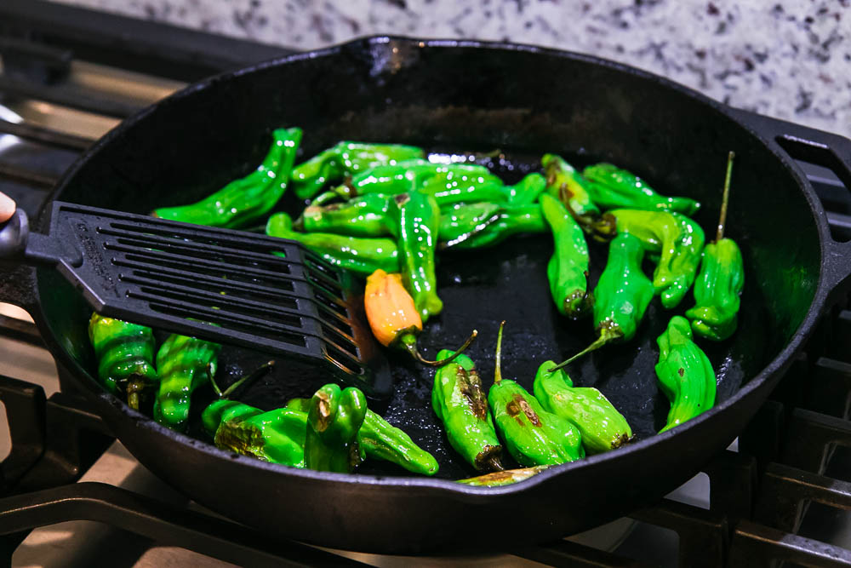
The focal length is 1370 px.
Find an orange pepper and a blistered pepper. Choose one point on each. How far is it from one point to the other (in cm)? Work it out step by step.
Orange pepper: pixel (396, 315), depth ≈ 53.5 cm
Blistered pepper: pixel (718, 281), depth ≈ 55.2 cm
Offset across the image ≈ 13.0 cm
Depth offset = 55.2 - 53.5 = 1.7 cm
Distance = √(offset across the image² + depth offset²) = √(13.0² + 1.7²) = 13.1 cm
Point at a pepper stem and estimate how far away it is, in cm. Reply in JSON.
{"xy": [725, 197], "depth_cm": 57.1}
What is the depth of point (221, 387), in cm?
52.6
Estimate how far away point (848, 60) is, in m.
0.604
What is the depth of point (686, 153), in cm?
59.9
